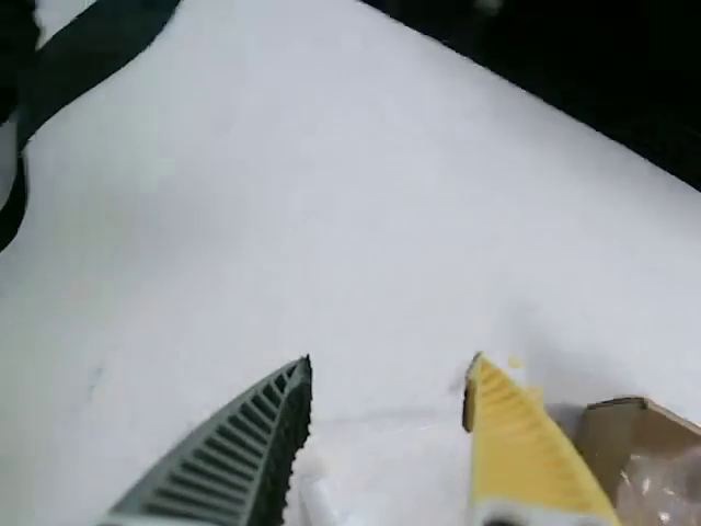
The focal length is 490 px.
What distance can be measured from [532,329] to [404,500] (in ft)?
0.45

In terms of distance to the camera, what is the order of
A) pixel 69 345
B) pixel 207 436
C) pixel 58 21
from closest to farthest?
1. pixel 207 436
2. pixel 69 345
3. pixel 58 21

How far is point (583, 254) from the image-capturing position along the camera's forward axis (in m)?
0.36

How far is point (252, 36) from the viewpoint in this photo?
37.1 centimetres

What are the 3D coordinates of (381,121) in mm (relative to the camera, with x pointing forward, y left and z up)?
(366, -24, 106)

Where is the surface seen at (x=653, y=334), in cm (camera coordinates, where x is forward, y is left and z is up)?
(34.7, -21.2, -4.9)

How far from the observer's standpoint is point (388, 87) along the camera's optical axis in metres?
0.38

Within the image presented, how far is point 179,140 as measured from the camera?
1.072 feet

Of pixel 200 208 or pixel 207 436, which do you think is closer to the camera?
pixel 207 436

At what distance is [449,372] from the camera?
30.9 centimetres

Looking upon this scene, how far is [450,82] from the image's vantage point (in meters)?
0.39

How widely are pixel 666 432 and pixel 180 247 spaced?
29.2cm

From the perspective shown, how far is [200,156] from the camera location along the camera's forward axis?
1.071 feet

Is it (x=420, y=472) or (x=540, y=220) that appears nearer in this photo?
(x=420, y=472)

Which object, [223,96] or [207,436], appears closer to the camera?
[207,436]

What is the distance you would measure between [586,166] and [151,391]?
1.139 ft

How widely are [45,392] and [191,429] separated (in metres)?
0.08

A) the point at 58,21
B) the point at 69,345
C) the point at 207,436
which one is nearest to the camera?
the point at 207,436

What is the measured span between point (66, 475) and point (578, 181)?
1.259 feet

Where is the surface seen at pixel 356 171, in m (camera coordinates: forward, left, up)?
(0.347, -0.005, 0.065)

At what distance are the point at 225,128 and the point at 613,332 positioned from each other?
301mm

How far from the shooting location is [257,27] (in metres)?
0.38

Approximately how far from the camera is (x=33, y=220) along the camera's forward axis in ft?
0.94
